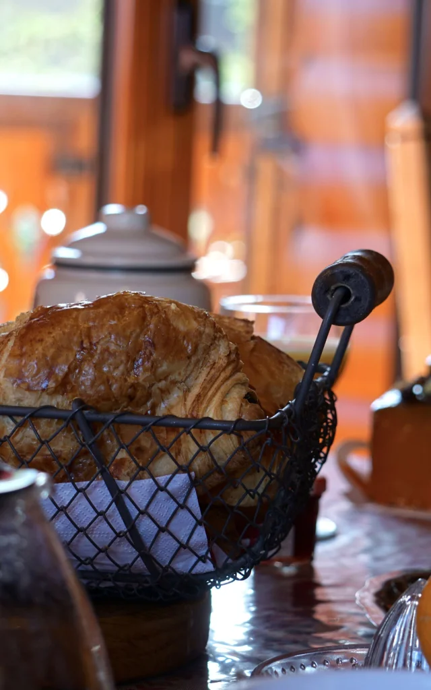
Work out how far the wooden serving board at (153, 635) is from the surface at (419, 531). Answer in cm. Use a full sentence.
The wooden serving board at (153, 635) and the surface at (419, 531) sit about 30.3 cm from each other.
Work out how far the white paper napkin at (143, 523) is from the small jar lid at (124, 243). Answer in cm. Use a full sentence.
The white paper napkin at (143, 523) and the small jar lid at (124, 243) sit about 35.6 cm from each other.
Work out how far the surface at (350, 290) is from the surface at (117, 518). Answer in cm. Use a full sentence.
The surface at (350, 290) and the surface at (117, 518) sit about 14.4 cm from each other.
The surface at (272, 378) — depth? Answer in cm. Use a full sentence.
From the viewpoint of this photo, the surface at (272, 378) is 67.0 cm away.
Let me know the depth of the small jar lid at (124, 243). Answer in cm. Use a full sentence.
The scene depth at the small jar lid at (124, 243) is 91.4 cm.
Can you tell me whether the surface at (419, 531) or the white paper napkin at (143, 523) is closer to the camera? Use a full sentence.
From the camera's viewpoint, the closer of the surface at (419, 531) and the white paper napkin at (143, 523) is the white paper napkin at (143, 523).
